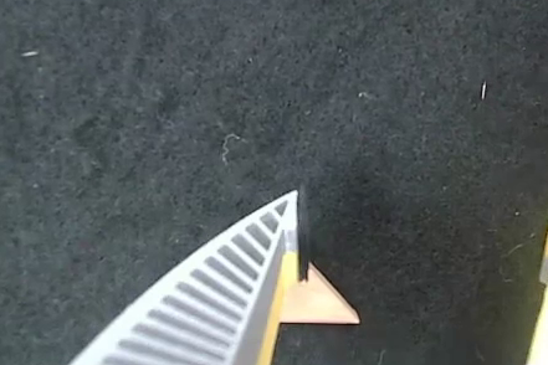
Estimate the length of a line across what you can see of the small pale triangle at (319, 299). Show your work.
True size ≈ 1.3 cm
Edge pixels: (319, 323), (321, 273)
Apparent size = √((321 - 319)² + (323 - 273)²) = 50 px
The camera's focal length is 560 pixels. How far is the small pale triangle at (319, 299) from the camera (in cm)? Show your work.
Distance = focal length × true size / apparent size = 560 × 1.3 / 50 = 14.6 cm
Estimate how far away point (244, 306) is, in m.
0.094
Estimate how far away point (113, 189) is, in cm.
14.0
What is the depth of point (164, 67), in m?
0.139
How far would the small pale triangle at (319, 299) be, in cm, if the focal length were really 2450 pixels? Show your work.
Distance = focal length × true size / apparent size = 2450 × 1.3 / 50 = 63.7 cm
